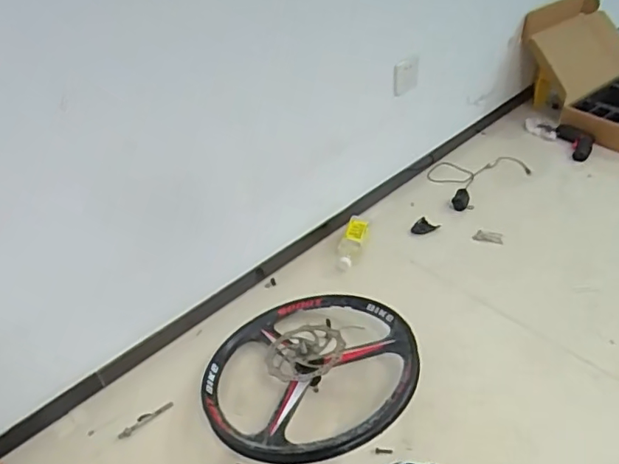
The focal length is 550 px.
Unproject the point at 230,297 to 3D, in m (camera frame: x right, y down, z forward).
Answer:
(-0.188, 0.156, 1.308)

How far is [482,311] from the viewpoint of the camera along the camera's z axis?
1.27 m

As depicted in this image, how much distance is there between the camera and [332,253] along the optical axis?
1.40 metres

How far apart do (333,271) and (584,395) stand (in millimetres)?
593

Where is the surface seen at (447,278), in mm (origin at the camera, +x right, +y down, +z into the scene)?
(333, 112, 1336)

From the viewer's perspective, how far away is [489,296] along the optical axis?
1.29m

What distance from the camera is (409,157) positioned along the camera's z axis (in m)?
1.70

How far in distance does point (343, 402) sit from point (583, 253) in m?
0.69

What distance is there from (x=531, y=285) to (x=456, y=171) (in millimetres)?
509

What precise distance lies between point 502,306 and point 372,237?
1.175ft

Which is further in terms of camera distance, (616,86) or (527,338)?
(616,86)

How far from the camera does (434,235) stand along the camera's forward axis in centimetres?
144.4

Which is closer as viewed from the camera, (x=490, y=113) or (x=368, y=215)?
(x=368, y=215)

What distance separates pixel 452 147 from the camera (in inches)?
70.44

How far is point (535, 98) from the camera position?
2.19m

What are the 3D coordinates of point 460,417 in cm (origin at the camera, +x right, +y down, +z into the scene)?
(28.9, 35.6, 106.3)

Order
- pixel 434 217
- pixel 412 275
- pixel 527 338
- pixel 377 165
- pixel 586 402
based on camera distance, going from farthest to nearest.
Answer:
pixel 377 165 → pixel 434 217 → pixel 412 275 → pixel 527 338 → pixel 586 402

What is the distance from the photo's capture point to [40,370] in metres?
1.03

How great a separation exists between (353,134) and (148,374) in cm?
83.8

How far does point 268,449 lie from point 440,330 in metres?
0.50

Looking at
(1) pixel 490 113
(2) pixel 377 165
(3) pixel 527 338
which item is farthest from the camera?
(1) pixel 490 113

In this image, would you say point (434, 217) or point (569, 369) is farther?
point (434, 217)

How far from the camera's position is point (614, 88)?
1.78 metres
